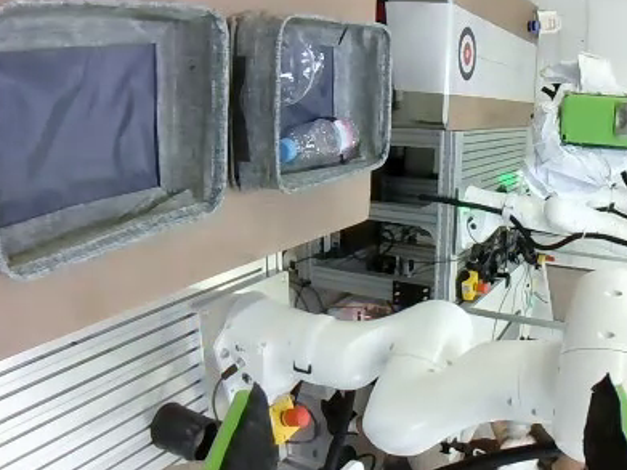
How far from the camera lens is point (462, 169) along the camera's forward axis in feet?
6.256

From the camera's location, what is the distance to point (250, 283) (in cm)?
103.8

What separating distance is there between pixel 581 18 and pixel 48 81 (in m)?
3.263

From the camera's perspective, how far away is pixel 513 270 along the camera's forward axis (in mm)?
2331

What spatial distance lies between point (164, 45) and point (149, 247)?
22.5 cm

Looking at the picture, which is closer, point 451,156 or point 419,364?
point 419,364

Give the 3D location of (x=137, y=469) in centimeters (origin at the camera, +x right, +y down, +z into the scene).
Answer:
(-28.9, 36.4, 84.7)

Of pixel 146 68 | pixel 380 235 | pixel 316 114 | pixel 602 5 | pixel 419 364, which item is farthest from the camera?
pixel 602 5

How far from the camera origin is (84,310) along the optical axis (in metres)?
0.582

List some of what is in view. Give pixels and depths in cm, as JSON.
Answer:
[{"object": "round ringed emblem", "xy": [467, 53], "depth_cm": 182.7}, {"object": "white cabinet", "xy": [432, 32], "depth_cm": 170.8}]

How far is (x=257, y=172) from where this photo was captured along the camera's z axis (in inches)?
28.20

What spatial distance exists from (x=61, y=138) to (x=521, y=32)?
2274 millimetres

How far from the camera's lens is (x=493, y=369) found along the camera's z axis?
716 millimetres

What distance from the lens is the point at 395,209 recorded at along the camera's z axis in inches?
79.35

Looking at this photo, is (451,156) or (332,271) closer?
(451,156)

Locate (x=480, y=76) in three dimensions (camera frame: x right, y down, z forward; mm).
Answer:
(576, -565, 1944)

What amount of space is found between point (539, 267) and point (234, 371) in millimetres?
2022

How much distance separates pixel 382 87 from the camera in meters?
0.893
